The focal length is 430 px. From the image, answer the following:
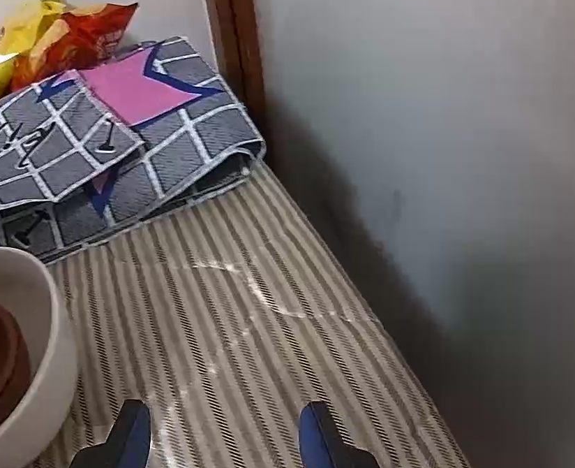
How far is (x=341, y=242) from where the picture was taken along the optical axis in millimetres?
533

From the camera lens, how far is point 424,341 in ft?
1.34

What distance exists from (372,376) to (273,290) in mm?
74

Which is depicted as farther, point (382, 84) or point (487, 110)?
point (382, 84)

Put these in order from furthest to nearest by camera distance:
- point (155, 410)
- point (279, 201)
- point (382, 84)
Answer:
point (382, 84) → point (279, 201) → point (155, 410)

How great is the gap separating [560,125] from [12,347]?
0.985 feet

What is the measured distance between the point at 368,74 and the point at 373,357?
0.25 m

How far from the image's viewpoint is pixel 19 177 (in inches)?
10.57

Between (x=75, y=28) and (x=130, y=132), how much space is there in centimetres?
14.7

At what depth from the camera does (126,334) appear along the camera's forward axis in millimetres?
217

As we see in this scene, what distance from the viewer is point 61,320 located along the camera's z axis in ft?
0.51

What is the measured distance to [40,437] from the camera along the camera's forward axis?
0.460 feet

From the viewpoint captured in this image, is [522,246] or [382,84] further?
[382,84]

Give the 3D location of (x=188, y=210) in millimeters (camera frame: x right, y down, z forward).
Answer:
(-68, -17, 291)

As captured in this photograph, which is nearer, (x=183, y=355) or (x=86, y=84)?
(x=183, y=355)

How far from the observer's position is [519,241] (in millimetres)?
256

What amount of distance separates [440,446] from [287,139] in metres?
0.47

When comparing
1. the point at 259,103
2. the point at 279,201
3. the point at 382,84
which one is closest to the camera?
the point at 279,201

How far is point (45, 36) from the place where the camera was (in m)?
0.32

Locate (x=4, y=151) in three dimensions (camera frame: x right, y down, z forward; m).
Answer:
(-0.221, -0.075, 0.287)

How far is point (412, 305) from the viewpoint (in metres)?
0.41

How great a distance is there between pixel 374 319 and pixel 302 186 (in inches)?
14.91

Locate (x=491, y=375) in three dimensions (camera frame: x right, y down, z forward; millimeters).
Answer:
(172, 108, 314)
